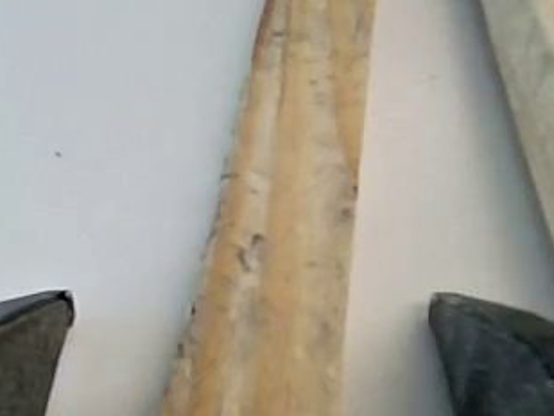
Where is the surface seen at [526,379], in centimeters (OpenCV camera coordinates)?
(3.1, 2.1, 6.9)

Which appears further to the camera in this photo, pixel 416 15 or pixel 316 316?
pixel 416 15

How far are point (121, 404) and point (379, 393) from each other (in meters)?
0.05

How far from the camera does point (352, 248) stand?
0.334 feet

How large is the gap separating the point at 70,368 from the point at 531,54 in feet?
0.38

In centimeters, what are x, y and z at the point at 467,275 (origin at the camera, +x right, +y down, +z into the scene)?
(3.7, 1.4, 11.0)

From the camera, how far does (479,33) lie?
15.1 centimetres

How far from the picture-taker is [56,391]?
0.09 m

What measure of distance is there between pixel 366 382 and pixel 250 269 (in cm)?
2.9

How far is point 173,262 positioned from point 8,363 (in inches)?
1.62

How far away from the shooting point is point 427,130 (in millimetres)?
131

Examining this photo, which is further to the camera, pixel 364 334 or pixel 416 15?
pixel 416 15

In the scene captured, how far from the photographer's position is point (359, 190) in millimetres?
120

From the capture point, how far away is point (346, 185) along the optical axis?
0.360 feet

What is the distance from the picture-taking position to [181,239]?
111 mm

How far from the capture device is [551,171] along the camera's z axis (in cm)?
11.2

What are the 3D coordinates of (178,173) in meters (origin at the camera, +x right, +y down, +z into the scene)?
(-0.022, -0.008, 0.120)

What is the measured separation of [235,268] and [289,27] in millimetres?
66

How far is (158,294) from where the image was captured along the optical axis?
0.340ft
